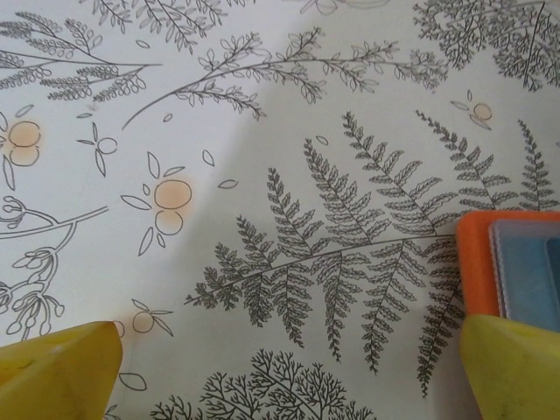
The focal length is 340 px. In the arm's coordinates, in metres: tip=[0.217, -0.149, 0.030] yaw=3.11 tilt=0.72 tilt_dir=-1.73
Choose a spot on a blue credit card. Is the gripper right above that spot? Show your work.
Blue credit card: at (528, 295)
Going straight down, the gripper lands at: (282, 330)
Error right in the image: about 0.073 m
Error up in the image: about 0.010 m
Image right, in the arm's axes = (cos(yaw), sin(yaw)) = (cos(3.11), sin(3.11)) = (-1.000, 0.032)
Image up, in the arm's axes = (-sin(yaw), cos(yaw)) = (-0.032, -1.000)
Move = error right * image right + error up * image up = 0.073 * (-1.000, 0.032) + 0.010 * (-0.032, -1.000) = (-0.073, -0.008) m
New position = tip + move = (0.217, -0.149) + (-0.073, -0.008) = (0.144, -0.157) m
Length of the move = sqrt((-0.073)^2 + (-0.008)^2) = 0.073 m
Lined up (within 0.02 m)? 0.073 >= 0.02, so no
